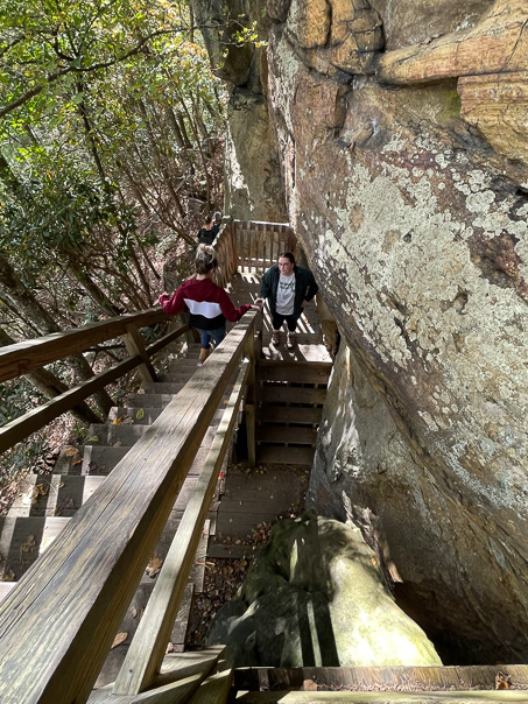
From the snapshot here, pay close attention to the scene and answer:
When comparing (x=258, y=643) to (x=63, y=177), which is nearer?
(x=258, y=643)

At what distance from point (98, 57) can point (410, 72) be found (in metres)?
5.93

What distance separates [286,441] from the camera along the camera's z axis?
6377 mm

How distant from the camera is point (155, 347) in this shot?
5.09m

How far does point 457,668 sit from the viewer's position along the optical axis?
7.26 ft

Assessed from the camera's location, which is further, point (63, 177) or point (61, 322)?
point (61, 322)

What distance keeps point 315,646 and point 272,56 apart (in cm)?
615

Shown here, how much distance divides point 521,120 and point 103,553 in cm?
269

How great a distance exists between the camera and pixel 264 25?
20.4 feet

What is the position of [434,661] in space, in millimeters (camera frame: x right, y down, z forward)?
(1229, 2206, 2844)

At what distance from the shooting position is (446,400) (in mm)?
2497

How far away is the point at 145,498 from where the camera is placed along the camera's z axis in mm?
1196

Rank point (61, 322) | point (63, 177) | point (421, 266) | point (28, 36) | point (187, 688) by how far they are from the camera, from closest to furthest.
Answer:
point (187, 688), point (421, 266), point (28, 36), point (63, 177), point (61, 322)

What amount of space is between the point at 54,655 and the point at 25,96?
6064 mm

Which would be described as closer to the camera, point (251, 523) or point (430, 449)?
point (430, 449)

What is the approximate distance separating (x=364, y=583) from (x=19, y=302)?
5011 millimetres

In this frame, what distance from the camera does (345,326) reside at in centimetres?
363

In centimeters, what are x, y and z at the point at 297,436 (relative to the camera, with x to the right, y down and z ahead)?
(58, 137, 642)

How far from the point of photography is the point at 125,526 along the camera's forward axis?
1.08 metres

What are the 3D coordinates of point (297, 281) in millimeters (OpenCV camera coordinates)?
(454, -936, 4961)

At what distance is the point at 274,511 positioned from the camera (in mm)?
5892

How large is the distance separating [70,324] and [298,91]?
8.07 meters

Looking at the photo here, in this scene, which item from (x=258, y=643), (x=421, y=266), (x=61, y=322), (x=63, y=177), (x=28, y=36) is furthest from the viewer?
(x=61, y=322)
